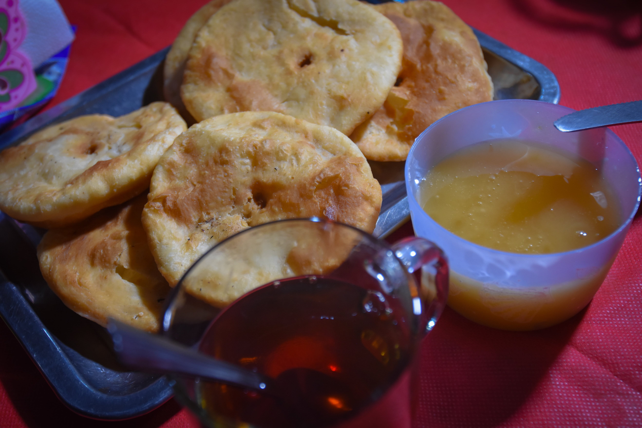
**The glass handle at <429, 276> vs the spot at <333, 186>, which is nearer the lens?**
The glass handle at <429, 276>.

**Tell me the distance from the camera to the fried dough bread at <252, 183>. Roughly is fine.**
Approximately 34 cm.

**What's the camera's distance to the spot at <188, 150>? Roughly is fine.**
Approximately 35 cm.

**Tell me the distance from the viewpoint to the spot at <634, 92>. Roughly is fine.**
Approximately 42 cm.

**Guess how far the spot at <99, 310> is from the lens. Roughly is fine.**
Approximately 33 cm.

